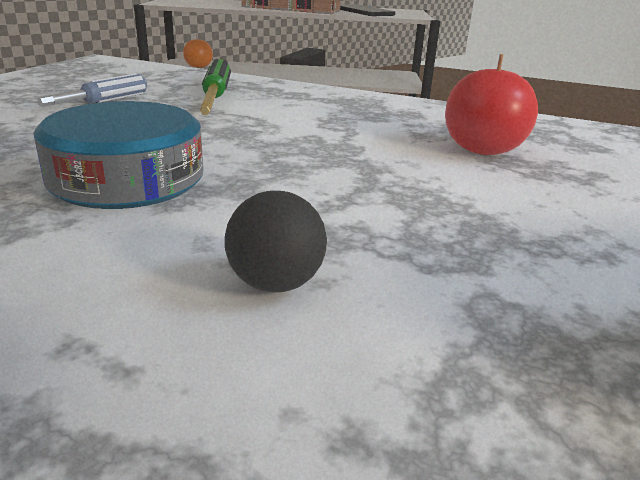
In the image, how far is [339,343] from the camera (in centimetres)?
19.2

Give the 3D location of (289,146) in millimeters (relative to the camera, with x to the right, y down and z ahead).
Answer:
(-21, -64, 374)

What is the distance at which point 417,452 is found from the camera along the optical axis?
152mm

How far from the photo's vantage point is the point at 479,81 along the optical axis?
34.9 centimetres

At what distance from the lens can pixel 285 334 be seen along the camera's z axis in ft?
0.64

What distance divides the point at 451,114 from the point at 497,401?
0.24 m

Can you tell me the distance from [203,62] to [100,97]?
2.745 ft

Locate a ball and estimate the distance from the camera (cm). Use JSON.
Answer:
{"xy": [275, 241], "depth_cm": 19.4}

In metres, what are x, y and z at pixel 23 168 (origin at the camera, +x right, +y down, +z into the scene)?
(-0.173, -0.042, 0.319)

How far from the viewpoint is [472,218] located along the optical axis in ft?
0.94

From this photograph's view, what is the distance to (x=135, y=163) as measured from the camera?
0.27 m

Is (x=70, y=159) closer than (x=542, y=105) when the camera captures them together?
Yes

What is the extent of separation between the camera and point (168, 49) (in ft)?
4.31

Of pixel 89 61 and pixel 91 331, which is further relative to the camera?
pixel 89 61

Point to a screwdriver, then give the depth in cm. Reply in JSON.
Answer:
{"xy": [100, 90], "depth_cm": 44.0}

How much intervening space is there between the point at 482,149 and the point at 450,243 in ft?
0.41

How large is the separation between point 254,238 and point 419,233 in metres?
0.10

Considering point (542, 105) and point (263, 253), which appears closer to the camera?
point (263, 253)

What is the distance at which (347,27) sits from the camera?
3846 mm
